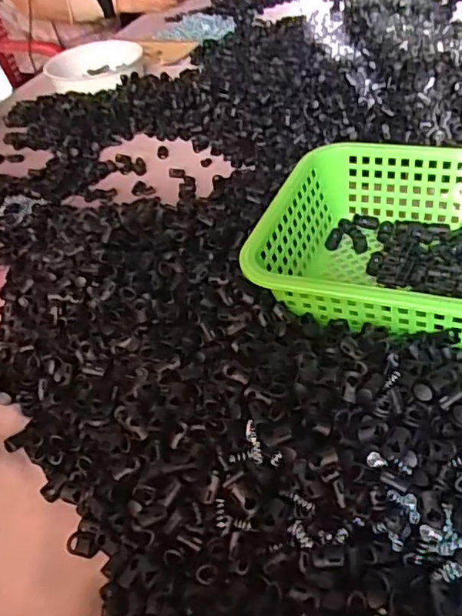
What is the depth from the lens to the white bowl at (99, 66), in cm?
92.9
